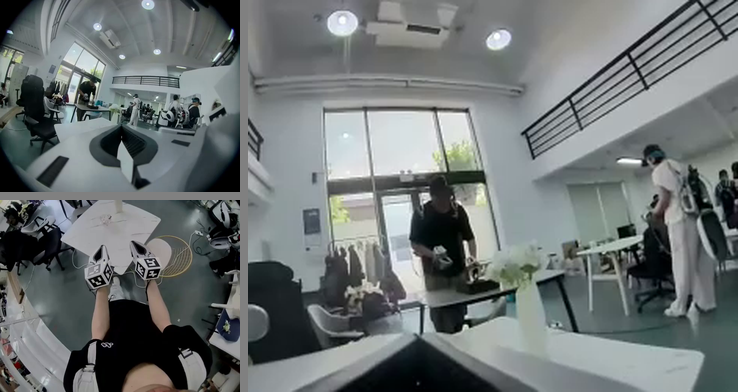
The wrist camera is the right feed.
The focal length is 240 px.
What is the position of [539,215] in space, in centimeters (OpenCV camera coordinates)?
(109.5, 44.3, 567.1)

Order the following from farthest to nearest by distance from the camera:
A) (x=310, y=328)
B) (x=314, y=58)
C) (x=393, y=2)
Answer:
1. (x=314, y=58)
2. (x=393, y=2)
3. (x=310, y=328)

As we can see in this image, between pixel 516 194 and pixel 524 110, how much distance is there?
222.2 cm

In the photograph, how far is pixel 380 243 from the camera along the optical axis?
3.988 meters

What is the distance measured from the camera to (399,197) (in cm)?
452.0

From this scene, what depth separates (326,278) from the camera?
2.983 m

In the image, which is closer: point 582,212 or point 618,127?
point 618,127

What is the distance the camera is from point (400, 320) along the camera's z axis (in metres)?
3.334

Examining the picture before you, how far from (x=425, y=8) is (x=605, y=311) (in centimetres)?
526.6

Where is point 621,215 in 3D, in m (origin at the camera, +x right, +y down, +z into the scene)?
(3.922, 0.526, 7.234)

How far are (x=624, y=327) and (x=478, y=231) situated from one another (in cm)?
352.4

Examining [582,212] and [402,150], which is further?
[582,212]

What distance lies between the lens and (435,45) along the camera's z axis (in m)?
4.413

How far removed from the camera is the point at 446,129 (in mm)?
5528

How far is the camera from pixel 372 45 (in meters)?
4.182

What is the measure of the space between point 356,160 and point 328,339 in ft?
12.816

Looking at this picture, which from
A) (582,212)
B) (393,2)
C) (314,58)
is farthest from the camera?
(582,212)

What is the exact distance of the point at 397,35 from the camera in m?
3.818

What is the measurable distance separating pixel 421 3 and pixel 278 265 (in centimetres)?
450.1

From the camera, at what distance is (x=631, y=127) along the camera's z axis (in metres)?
3.893

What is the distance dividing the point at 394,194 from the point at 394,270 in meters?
1.523

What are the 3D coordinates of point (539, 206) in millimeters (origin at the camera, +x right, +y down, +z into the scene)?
(1104, 230, 5747)

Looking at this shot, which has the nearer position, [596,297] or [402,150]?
[596,297]
